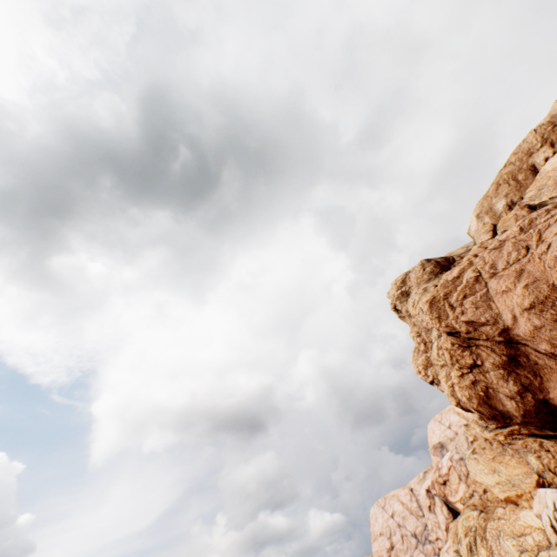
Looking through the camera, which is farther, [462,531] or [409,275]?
[462,531]

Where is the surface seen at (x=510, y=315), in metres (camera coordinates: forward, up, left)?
(19.27, -2.56, -16.04)

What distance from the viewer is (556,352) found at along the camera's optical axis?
17.4 metres

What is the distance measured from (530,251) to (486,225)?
13748mm

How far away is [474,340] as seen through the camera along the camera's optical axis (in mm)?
21562

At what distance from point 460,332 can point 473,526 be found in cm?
7062

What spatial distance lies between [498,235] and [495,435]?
5006cm

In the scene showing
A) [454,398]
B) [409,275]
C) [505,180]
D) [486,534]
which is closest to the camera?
[454,398]

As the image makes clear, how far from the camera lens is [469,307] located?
21.6m

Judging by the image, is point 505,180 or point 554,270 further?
point 505,180

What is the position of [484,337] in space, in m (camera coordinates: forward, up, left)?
(20.84, -4.40, -15.40)

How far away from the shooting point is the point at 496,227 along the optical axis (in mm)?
29469

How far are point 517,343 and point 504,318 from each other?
72.2 inches

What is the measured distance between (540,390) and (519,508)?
6362cm

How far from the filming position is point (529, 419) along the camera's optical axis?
20094 mm

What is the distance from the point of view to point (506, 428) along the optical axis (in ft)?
175

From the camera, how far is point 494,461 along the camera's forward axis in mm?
60406

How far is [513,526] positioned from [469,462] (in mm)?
12275

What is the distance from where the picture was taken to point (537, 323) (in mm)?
17844

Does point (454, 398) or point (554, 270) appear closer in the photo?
point (554, 270)

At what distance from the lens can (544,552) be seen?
49062 mm

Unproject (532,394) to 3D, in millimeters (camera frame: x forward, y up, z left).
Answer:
(19125, -7979, -17422)

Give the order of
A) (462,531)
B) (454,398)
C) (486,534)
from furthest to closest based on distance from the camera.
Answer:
(462,531)
(486,534)
(454,398)
